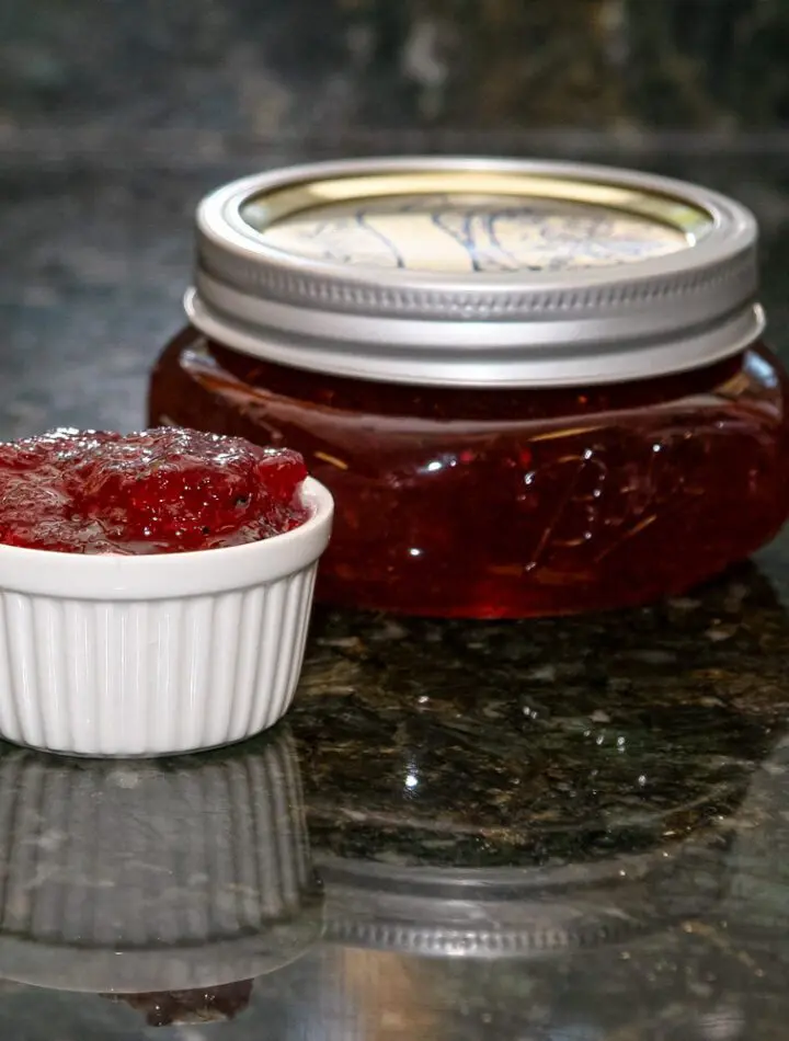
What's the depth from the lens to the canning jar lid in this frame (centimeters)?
42 cm

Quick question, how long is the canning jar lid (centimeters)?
9 cm

